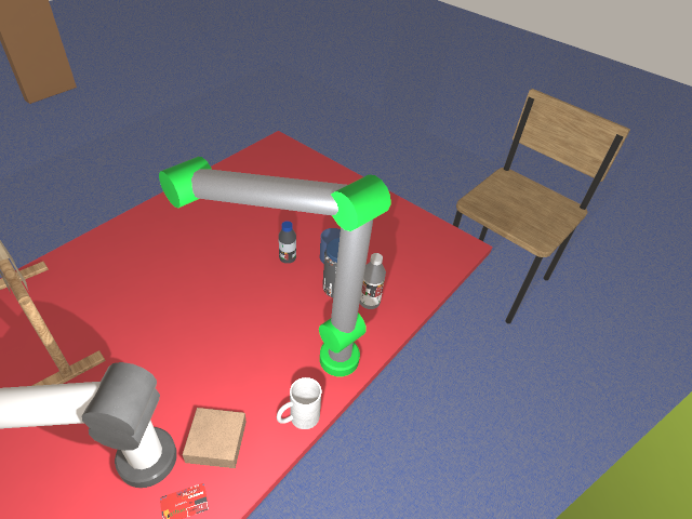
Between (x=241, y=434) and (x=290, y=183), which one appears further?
(x=241, y=434)

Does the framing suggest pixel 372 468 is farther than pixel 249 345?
Yes

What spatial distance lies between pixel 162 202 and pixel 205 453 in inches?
34.31

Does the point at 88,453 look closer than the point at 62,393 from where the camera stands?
No

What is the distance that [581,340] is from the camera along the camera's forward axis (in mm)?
2296

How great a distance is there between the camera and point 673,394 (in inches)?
83.89

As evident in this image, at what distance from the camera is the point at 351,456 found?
6.067 feet

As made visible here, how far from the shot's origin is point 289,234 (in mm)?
1402

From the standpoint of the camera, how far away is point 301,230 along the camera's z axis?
5.157 ft

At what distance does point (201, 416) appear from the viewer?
108.4 centimetres

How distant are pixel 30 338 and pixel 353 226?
0.891 meters

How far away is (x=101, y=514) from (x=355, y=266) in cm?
67.7

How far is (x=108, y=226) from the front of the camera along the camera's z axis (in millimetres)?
1526

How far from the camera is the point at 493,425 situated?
6.478 feet

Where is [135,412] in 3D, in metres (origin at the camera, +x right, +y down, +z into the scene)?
(-0.348, 0.253, 0.847)

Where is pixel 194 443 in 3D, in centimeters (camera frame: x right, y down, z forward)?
(-30.9, 37.5, 104.2)

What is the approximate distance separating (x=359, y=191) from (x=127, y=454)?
25.78 inches
